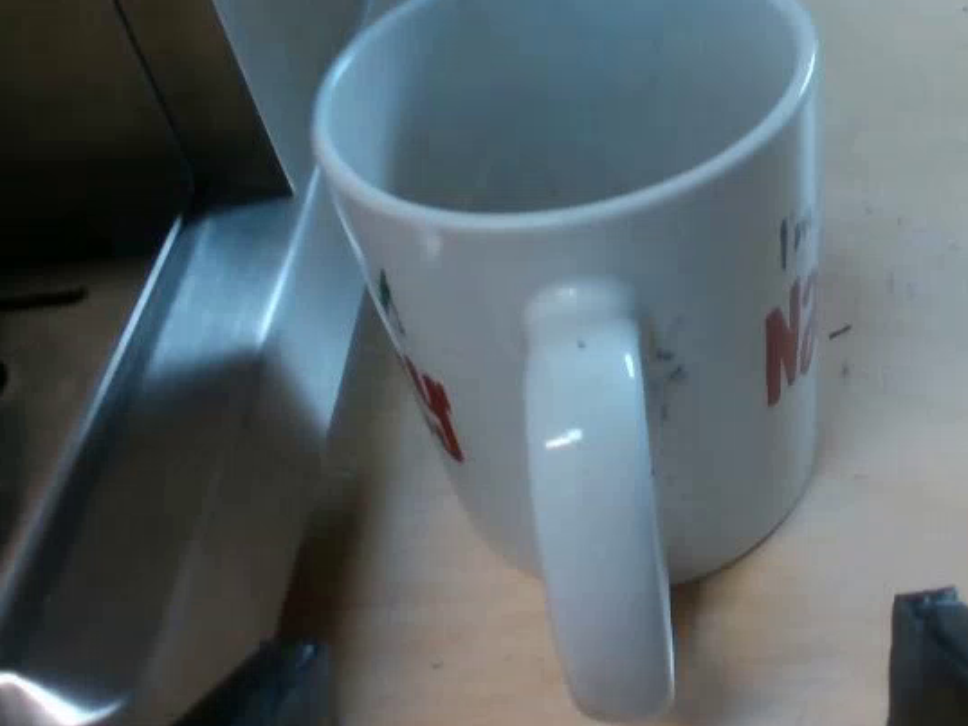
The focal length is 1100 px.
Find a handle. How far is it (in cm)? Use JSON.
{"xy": [604, 519], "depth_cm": 14.8}
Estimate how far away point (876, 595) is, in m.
0.214
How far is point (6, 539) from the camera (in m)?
0.178
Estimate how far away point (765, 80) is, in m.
0.188
